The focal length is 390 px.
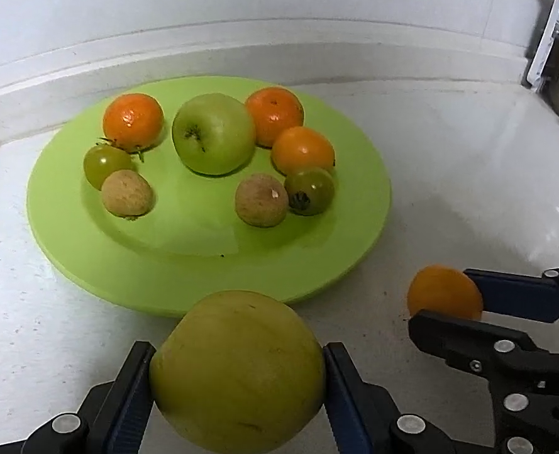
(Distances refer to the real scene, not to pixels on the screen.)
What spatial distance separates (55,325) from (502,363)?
18.8 centimetres

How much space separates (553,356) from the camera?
9.2 centimetres

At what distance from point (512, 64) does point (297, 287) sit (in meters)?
0.537

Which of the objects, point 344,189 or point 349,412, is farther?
point 344,189

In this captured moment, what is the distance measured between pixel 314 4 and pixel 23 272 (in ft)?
1.061

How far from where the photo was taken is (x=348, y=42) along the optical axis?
1.139ft

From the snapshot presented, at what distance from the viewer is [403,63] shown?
1.285 feet

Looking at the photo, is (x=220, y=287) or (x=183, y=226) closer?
(x=220, y=287)

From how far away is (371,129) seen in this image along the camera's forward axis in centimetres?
31.4

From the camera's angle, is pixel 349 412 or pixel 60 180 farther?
pixel 60 180

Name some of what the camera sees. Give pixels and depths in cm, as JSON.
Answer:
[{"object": "large yellow-green fruit", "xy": [236, 371], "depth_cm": 8.8}, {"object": "orange", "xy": [444, 292], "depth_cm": 15.0}, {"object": "green plate", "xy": [362, 209], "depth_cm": 21.5}]

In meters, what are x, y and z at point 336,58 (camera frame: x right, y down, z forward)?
(0.059, -0.166, 0.354)

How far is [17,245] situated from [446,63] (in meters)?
0.478

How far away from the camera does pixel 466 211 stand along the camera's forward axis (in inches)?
10.13

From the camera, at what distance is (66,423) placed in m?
0.067

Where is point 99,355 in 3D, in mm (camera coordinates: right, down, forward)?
(-81, 58, 154)

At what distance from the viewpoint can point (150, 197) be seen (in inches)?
8.08

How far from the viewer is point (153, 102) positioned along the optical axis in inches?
9.20
